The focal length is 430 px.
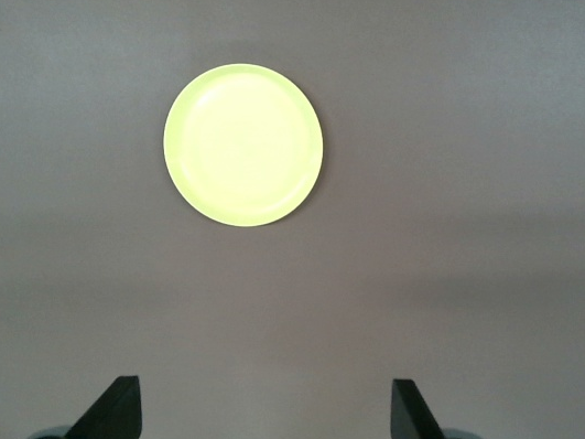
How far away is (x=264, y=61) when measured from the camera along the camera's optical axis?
48.8cm

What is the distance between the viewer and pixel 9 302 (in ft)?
1.872

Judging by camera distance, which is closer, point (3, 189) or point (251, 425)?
point (3, 189)

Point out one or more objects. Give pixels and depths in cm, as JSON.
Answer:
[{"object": "yellow plate", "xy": [245, 143], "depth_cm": 50.6}]

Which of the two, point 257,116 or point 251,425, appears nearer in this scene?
point 257,116

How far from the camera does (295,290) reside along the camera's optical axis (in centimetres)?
54.3

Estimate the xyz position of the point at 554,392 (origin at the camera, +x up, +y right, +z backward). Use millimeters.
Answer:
(-230, 349, -549)

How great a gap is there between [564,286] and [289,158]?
0.377 meters

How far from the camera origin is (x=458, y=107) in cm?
48.5

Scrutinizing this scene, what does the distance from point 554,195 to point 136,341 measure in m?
0.561

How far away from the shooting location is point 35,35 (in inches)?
19.59

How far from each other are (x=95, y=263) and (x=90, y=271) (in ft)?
0.047

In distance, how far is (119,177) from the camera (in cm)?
52.6

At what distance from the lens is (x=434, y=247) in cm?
52.0

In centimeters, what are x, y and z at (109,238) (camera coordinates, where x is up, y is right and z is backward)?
(-2.5, -23.3, -54.4)

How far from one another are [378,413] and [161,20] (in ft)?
1.845

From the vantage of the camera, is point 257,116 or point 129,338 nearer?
point 257,116

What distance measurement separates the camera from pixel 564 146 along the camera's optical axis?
19.15 inches
